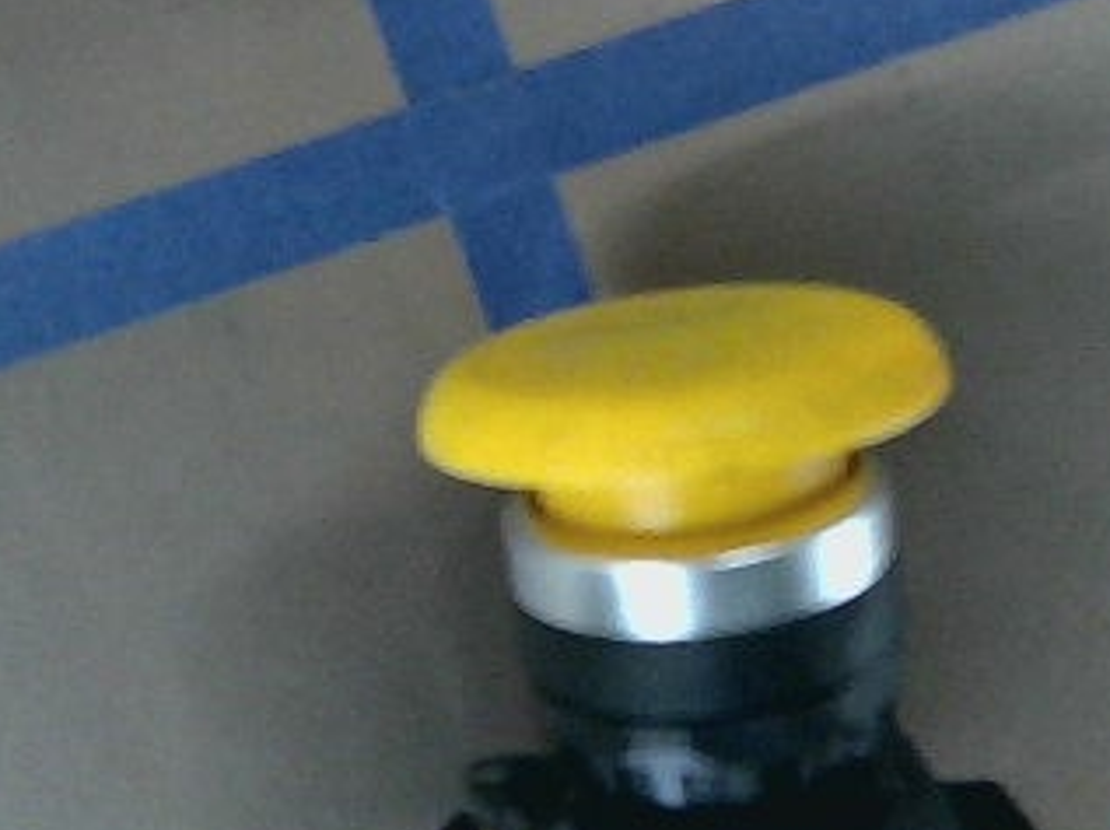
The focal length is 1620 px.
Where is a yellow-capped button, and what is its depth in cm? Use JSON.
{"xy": [709, 407], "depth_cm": 12.1}
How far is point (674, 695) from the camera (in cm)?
12.4
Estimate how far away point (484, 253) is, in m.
0.150
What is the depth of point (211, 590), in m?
0.150
